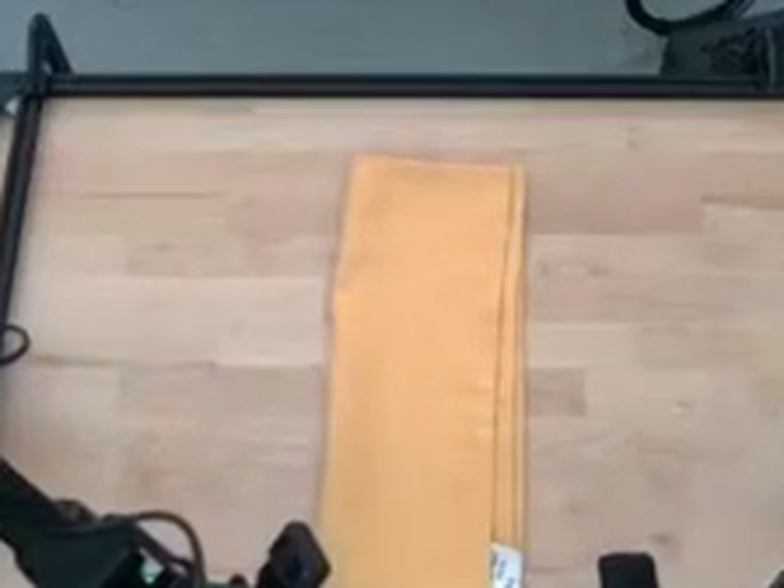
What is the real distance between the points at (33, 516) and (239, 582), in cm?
21.6
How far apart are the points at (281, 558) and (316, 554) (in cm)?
3.1
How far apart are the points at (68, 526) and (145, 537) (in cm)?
6.3
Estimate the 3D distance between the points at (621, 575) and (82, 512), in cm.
40.7
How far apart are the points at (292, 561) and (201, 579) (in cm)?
7.2
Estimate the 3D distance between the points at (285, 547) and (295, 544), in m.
0.012
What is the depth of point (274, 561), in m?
0.878
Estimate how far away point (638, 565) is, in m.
0.881
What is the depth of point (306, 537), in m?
0.874
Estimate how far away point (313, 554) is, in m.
0.859
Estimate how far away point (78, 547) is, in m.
0.753
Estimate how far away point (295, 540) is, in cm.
87.0
